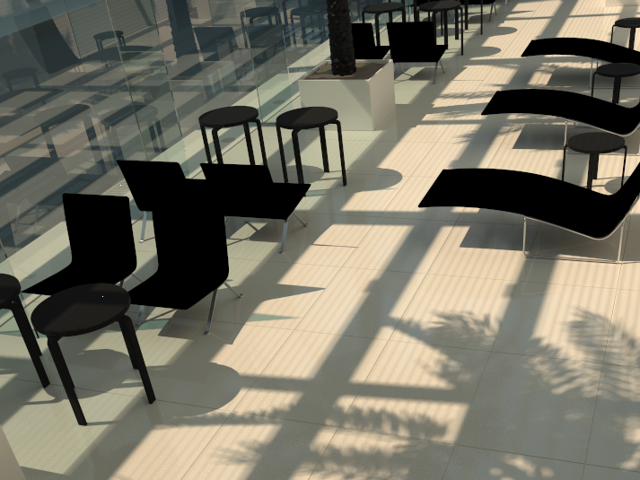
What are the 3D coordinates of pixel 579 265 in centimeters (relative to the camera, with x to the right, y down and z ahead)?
(229, 21, 693)

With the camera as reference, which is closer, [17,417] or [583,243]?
[17,417]

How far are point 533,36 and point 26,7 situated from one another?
9.61 metres

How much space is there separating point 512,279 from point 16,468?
167 inches

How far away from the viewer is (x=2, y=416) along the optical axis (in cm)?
583

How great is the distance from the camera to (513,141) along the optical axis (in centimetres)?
996

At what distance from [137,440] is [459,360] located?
7.92ft

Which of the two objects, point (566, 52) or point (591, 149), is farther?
point (566, 52)

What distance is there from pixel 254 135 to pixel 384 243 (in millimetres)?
4112

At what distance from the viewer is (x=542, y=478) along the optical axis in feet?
14.9

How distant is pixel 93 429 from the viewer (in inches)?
218

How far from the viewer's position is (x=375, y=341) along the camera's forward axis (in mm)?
6176

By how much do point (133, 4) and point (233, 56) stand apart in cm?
259

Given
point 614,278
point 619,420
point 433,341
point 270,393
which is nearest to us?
point 619,420

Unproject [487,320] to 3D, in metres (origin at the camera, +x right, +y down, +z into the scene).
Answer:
(1.35, 0.64, 6.26)

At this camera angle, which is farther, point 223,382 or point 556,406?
point 223,382

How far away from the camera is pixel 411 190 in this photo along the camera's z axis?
8.90 metres

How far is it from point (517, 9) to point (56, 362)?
13.8m

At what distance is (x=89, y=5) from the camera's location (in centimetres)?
827

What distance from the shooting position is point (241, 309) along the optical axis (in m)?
6.89

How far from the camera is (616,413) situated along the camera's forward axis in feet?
16.5

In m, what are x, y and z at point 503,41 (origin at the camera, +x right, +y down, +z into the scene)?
(3.19, -3.36, 14.51)

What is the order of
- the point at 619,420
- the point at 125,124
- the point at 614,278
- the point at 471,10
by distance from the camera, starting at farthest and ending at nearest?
the point at 471,10
the point at 125,124
the point at 614,278
the point at 619,420
